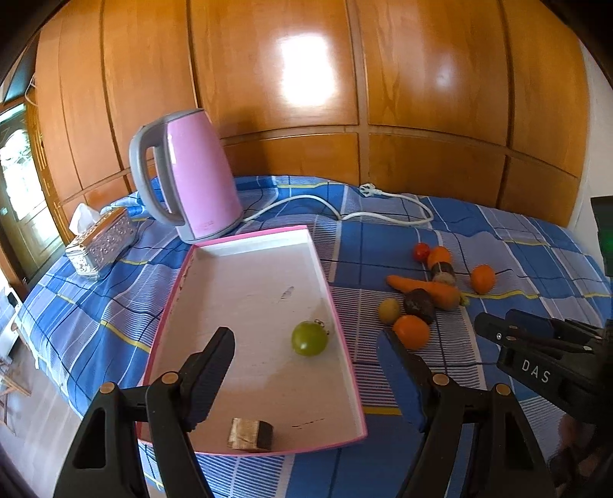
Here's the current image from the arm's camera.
Suppose the frame gets spun around a half turn. Would the green fruit at (309, 338) then be to the right or left of the red tomato at (422, 249)?
Answer:
Right
For the quickest grab of the red tomato at (422, 249), should the gripper parked at the left or right edge of the picture be used?
Answer:
Right
If this photo were mirrored by mistake, on which side of the green fruit at (309, 338) would the pink kettle at (196, 180) appear, left or right?
Answer:
Right
Would turning the camera right swing it away from or toward the silver tissue box at (113, 236)?
Answer:
Away from
